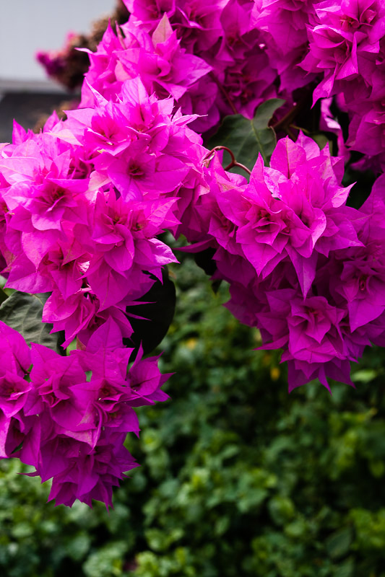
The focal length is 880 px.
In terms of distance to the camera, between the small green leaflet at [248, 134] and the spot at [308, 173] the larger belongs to the small green leaflet at [248, 134].
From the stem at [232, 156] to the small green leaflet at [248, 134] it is 3.9 centimeters.
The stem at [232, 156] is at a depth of 59.6 centimeters.
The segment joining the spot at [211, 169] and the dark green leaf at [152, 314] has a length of 10.9 centimeters.
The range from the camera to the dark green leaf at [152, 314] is 58.9 centimeters.
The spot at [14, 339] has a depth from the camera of 53.9 centimeters.
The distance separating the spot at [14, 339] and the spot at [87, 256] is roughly 7.0 centimeters.
